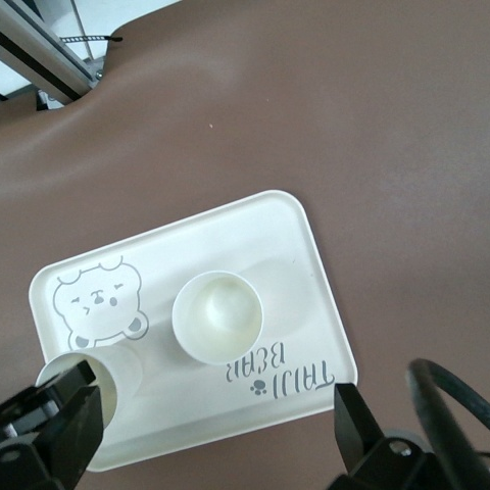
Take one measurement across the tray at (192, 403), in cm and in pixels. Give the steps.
Actual span: about 22.4 cm
Edge pixels: (156, 230), (225, 437)
Span in the image = sqrt((225 - 156)^2 + (437 - 230)^2) = 218 px
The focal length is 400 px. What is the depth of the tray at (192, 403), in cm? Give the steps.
Depth = focal length * actual span / span in the image = 400 * 22.4 / 218 = 41.1 cm
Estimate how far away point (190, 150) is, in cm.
42.2
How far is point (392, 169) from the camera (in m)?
0.39
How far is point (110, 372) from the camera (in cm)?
34.0
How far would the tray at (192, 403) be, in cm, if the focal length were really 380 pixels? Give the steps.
Depth = focal length * actual span / span in the image = 380 * 22.4 / 218 = 39.0 cm
